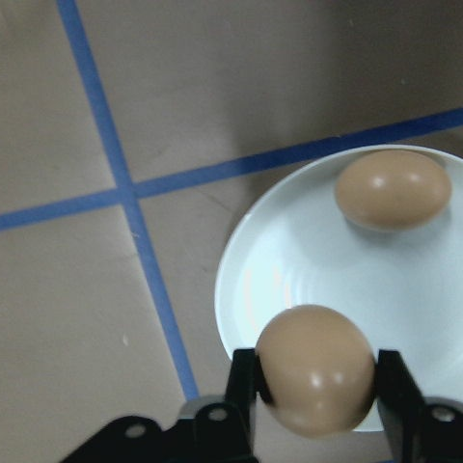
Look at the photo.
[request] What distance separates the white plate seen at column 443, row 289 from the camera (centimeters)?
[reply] The depth is 26.8 centimeters.
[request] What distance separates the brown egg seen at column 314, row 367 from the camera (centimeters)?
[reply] The depth is 13.9 centimeters.
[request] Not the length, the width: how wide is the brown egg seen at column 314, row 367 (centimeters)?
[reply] Just about 3.7 centimeters.
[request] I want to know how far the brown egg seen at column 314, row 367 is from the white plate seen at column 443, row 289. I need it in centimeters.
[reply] They're about 15.7 centimeters apart.
